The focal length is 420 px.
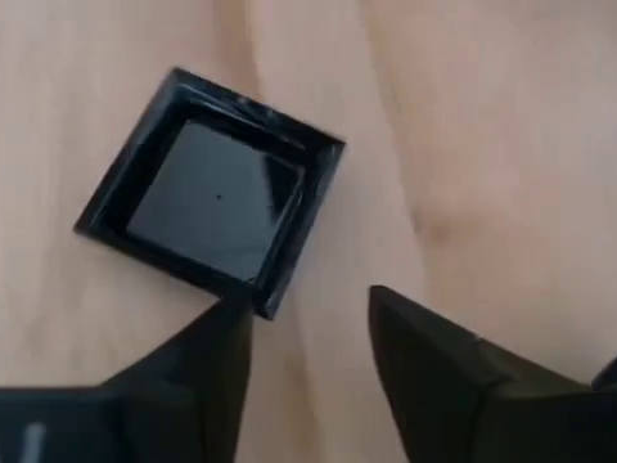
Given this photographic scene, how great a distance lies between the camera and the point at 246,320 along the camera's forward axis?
8.8 cm

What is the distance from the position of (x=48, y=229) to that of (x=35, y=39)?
0.074m

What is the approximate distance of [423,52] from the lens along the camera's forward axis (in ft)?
0.599

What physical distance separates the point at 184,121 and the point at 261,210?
1.56 inches

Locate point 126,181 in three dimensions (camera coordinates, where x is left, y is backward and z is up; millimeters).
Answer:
(56, -124, 15)

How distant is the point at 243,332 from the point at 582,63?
0.207 m

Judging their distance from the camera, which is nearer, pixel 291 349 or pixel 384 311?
pixel 384 311

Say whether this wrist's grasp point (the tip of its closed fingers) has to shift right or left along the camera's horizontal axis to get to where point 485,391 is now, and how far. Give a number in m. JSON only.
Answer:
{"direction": "right", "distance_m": 0.023}

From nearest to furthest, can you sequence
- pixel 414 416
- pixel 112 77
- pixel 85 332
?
pixel 414 416 < pixel 85 332 < pixel 112 77

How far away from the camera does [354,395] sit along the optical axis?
0.447 ft

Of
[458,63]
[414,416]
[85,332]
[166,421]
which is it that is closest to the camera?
[166,421]

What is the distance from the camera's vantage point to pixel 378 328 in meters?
0.099

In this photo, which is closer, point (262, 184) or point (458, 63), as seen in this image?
point (262, 184)

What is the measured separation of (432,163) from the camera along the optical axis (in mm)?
168

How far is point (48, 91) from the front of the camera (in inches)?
5.52

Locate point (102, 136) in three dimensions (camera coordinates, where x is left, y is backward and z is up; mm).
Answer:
(72, -140, 33)

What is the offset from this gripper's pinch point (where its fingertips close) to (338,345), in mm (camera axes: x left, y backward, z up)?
(-8, -30, -18)

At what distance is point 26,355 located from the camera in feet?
0.382

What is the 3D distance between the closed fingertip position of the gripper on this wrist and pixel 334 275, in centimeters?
3.7

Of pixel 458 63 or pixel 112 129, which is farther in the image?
pixel 458 63

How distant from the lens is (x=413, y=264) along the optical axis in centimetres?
15.4

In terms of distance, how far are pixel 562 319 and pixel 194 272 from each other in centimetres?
13.6

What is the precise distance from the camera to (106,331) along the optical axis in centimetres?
12.4

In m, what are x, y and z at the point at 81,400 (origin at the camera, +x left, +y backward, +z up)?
(0.019, -0.033, -0.014)

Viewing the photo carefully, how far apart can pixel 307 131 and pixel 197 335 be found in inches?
3.25

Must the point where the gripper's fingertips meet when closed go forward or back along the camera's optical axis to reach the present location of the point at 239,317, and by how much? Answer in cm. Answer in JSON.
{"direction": "back", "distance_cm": 2.6}
